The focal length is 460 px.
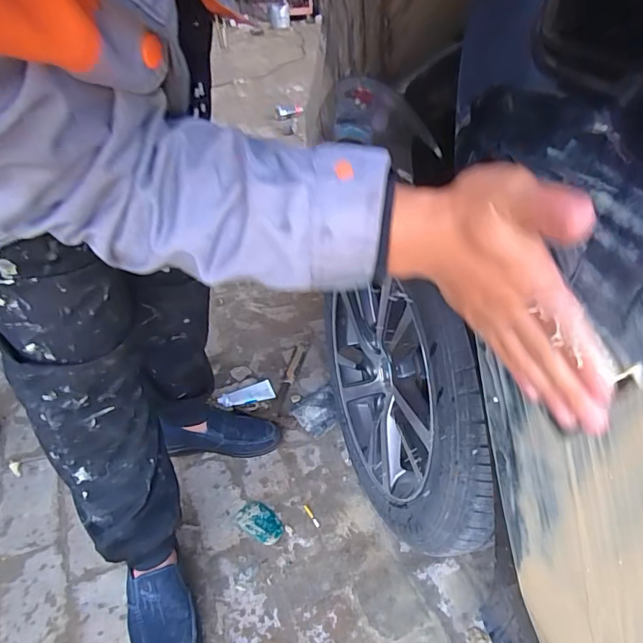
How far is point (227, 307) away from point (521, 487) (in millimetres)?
1218

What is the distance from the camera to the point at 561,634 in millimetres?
327

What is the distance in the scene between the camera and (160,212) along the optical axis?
32.4 cm

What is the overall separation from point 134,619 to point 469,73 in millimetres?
838

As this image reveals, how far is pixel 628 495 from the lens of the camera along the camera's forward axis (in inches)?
9.95

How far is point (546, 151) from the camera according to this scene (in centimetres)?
30.3

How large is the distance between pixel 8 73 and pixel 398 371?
600 millimetres

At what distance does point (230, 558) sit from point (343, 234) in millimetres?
722

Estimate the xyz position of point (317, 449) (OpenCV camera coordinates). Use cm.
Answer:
(-0.9, 30.4, 102.8)

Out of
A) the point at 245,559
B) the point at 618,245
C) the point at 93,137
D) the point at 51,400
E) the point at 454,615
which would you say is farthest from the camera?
the point at 245,559

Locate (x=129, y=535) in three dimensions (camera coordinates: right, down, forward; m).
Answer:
(-0.285, 0.321, 0.649)

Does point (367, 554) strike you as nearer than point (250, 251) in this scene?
No

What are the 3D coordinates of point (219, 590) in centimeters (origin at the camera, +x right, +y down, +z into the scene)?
(-18.1, 48.2, 75.7)

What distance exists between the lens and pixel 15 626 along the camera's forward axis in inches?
27.42

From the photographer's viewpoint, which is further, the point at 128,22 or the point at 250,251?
the point at 250,251

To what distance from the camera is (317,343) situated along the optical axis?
130.2 centimetres

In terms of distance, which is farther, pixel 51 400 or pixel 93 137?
pixel 51 400

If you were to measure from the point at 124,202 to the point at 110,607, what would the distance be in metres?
0.729

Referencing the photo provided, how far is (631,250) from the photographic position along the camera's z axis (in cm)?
24.6

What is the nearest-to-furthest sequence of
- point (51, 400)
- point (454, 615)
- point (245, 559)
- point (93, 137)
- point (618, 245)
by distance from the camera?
point (618, 245) → point (93, 137) → point (51, 400) → point (454, 615) → point (245, 559)

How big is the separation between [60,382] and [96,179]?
309mm

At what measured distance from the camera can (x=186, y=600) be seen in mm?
683

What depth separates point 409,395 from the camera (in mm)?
723
